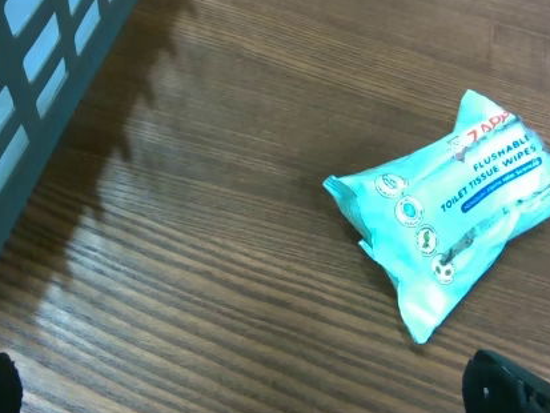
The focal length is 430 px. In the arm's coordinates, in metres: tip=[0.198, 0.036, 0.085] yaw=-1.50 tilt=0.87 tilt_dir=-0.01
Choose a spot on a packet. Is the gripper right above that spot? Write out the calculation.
Packet: at (440, 204)
Going straight down, the gripper lands at: (218, 394)
Error right in the picture ≈ 0.097 m
Error up in the picture ≈ 0.081 m
Picture right, in the arm's axes = (cos(yaw), sin(yaw)) = (cos(-1.50), sin(-1.50)) = (0.071, -0.997)
Picture up, in the arm's axes = (-sin(yaw), cos(yaw)) = (0.997, 0.071)
Move = error right · picture right + error up · picture up = 0.097 · (0.071, -0.997) + 0.081 · (0.997, 0.071) = (0.088, -0.091) m
Target = tip + move = (0.198, 0.036) + (0.088, -0.091) = (0.286, -0.055) m
Length of the move = √(0.088² + (-0.091)²) = 0.127 m
Lined up (within 0.02 m)? 0.127 ≥ 0.02, so no
